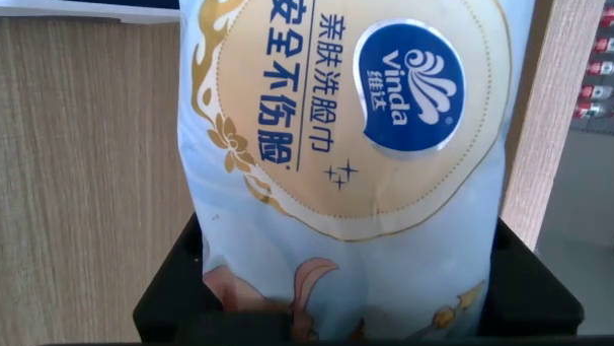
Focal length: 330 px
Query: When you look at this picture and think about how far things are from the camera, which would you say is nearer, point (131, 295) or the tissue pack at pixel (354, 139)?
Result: tissue pack at pixel (354, 139)
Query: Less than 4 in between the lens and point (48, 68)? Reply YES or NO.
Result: NO
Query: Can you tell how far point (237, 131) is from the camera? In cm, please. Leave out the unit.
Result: 6.5
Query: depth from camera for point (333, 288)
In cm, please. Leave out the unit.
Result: 6.9
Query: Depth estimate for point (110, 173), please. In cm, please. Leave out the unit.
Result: 21.9
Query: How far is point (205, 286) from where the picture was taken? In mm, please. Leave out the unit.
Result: 79
